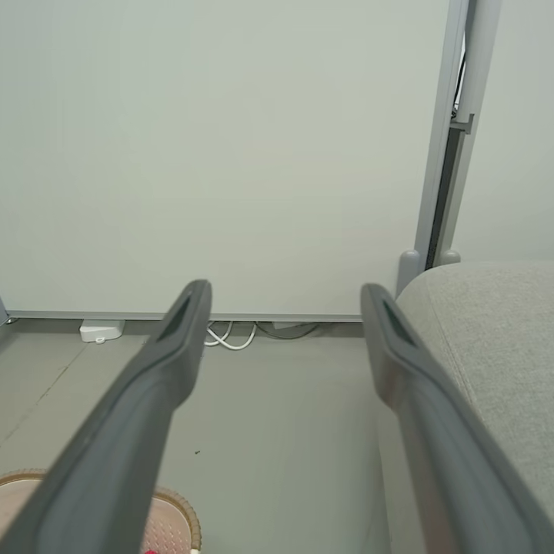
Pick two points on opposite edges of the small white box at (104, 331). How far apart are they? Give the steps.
Real span ≈ 9.5 cm
Endpoints: (80, 331), (121, 332)
Apparent span = √((121 - 80)² + (332 - 331)²) = 41 px
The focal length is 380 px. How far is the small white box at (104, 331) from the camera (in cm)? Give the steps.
Depth = focal length · real span / apparent span = 380 · 9.5 / 41 = 88.0 cm
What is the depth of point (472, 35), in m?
0.58
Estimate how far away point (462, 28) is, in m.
0.57
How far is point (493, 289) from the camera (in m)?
0.41
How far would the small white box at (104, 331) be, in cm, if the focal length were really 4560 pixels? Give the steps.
Depth = focal length · real span / apparent span = 4560 · 9.5 / 41 = 1056.6 cm
